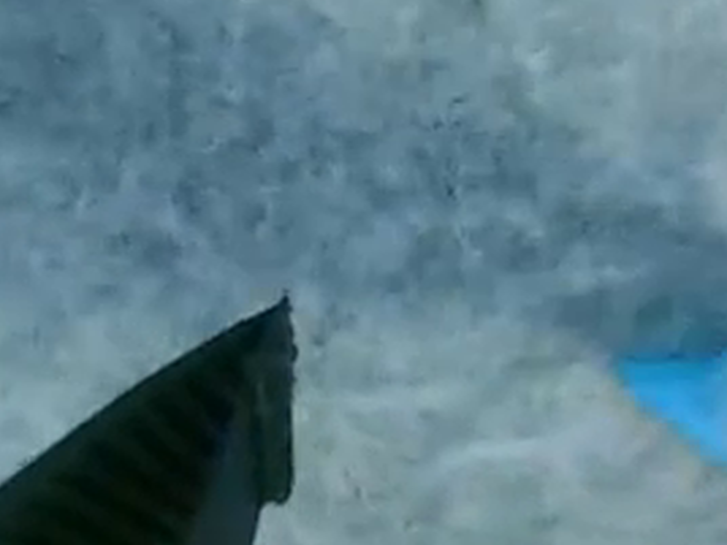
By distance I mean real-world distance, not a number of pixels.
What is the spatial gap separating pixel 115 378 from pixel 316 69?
0.042 m

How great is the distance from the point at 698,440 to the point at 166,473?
54mm

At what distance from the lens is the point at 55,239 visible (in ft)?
0.426

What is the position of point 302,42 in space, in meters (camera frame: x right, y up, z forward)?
(-0.006, 0.023, 0.120)

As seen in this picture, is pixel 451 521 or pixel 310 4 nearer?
pixel 310 4

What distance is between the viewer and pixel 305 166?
12.5 centimetres

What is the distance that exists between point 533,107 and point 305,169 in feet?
0.079

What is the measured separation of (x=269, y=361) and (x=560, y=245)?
32 mm

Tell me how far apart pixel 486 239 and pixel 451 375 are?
1.6cm

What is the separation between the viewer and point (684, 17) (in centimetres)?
11.7

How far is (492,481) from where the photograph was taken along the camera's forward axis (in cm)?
13.8

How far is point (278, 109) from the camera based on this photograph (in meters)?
0.123

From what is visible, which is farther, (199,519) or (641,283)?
(641,283)

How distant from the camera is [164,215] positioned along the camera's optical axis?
0.128 meters

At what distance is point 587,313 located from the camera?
0.426 feet

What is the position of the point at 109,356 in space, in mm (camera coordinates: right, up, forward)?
(-28, -9, 135)

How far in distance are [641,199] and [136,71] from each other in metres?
0.053

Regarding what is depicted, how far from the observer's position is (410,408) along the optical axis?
135mm

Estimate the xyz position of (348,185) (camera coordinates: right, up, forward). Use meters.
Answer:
(-0.002, 0.009, 0.126)

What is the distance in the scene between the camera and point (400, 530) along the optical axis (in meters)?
0.142
